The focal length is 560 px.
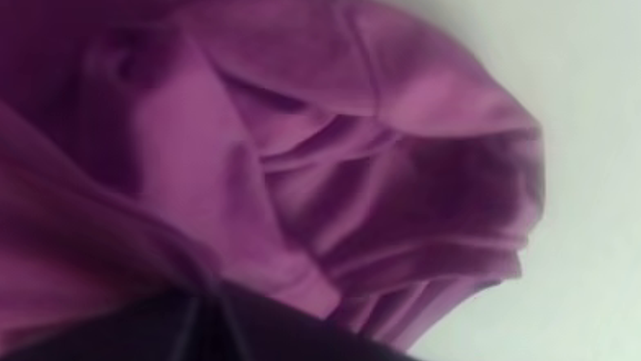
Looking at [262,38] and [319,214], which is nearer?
[262,38]

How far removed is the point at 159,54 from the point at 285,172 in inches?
2.70

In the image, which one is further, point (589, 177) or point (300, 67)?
point (589, 177)

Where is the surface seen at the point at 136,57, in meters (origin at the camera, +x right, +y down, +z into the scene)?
(-0.056, -0.038, 0.162)

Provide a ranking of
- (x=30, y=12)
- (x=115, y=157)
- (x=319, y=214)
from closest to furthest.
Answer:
(x=115, y=157)
(x=30, y=12)
(x=319, y=214)

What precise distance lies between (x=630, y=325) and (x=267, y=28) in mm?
261

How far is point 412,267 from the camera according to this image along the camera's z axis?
220 mm

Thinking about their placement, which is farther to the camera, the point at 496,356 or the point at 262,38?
the point at 496,356

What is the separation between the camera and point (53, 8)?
179mm

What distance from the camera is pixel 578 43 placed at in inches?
10.89

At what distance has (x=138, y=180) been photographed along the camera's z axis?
0.16 m

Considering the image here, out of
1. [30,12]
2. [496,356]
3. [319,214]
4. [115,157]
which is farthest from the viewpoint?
[496,356]

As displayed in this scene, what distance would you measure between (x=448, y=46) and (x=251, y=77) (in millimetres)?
79

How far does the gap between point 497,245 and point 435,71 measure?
7.2cm

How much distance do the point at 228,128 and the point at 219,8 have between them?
0.135 ft

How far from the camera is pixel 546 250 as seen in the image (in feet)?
0.86

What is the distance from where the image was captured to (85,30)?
0.582ft

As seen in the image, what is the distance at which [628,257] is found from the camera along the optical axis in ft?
0.93

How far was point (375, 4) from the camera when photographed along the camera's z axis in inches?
7.65

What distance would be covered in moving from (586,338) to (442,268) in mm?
122

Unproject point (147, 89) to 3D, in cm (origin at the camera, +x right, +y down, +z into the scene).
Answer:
(-5.0, -2.7, 15.8)

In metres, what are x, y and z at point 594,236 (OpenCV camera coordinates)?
(0.147, 0.031, 0.274)

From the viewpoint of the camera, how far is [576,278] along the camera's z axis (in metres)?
0.27
